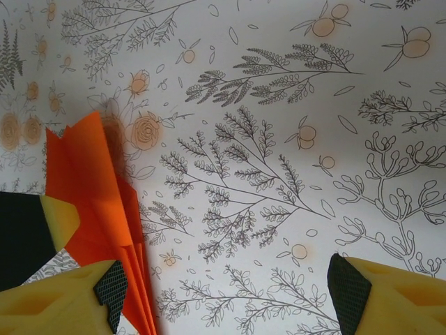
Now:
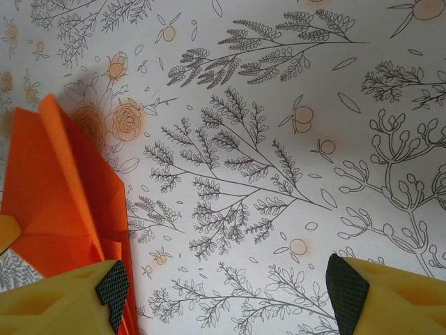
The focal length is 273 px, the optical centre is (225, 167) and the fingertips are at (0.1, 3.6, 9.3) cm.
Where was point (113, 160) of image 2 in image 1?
[130, 167]
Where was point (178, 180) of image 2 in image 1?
[190, 187]
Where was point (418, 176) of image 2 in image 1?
[406, 190]
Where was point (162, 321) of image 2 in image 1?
[168, 320]
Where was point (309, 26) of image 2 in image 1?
[314, 57]
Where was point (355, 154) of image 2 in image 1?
[352, 169]
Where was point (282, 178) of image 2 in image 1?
[286, 189]
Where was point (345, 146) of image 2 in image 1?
[344, 162]
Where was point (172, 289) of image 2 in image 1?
[180, 289]
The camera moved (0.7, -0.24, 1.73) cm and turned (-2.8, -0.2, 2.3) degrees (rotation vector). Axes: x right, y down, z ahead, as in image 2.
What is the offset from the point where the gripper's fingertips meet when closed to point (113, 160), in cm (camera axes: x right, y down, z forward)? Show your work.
Same point in image 1: (130, 167)
Lens distortion: small
With the camera's turn undone = (130, 167) rotated by (2.8, 0.2, -2.3) degrees = (131, 157)
Shift in x = 131 - 113 = 18 px
Pixels from centre = 131 - 225 = -94 px
Depth = (focal length · move right - pixels from centre · move ahead) / shift = (273 · 0.7 - (-94) · 1.73) / 18 = (191.1 - (-162.62)) / 18 = 353.72 / 18 = 19.7 cm
Right of the camera = (x - centre x) · depth / focal length = (113 - 225) · 19.7 / 273 = -8.1 cm
Down from the camera = (y - centre y) · depth / focal length = (160 - 167) · 19.7 / 273 = -0.5 cm
Offset = (right, down, depth) - fingertips = (-8.1, -0.5, 19.7) - (0.1, 3.6, 9.3) = (-8.2, -4.1, 10.4) cm
Between the fingers? no
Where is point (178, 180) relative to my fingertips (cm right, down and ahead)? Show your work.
Same point in image 1: (190, 187)
Lens distortion: small
With the camera's turn undone = (190, 187) rotated by (2.8, 0.2, -2.3) degrees = (192, 175)
Shift in x = 192 - 178 = 14 px
Pixels from centre = 192 - 225 = -33 px
Depth = (focal length · move right - pixels from centre · move ahead) / shift = (273 · 0.7 - (-33) · 1.73) / 14 = (191.1 - (-57.09)) / 14 = 248.19 / 14 = 17.7 cm
Right of the camera = (x - centre x) · depth / focal length = (178 - 225) · 17.7 / 273 = -3.0 cm
Down from the camera = (y - centre y) · depth / focal length = (180 - 167) · 17.7 / 273 = 0.8 cm
Offset = (right, down, depth) - fingertips = (-3.0, 0.8, 17.7) - (0.1, 3.6, 9.3) = (-3.1, -2.8, 8.4) cm
Between the fingers? no
